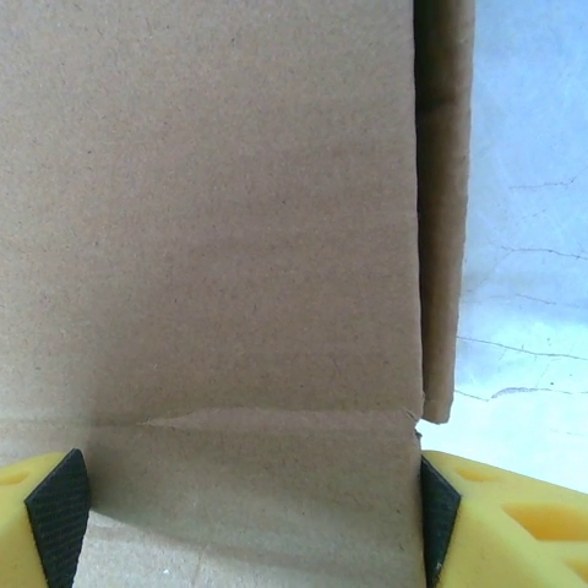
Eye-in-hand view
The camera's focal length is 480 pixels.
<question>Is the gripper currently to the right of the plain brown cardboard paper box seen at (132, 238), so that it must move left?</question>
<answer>Yes.</answer>
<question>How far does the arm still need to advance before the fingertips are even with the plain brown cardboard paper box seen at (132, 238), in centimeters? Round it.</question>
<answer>1 cm.</answer>
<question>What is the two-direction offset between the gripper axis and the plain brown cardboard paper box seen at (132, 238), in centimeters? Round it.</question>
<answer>Left by 2 cm; up by 4 cm.</answer>
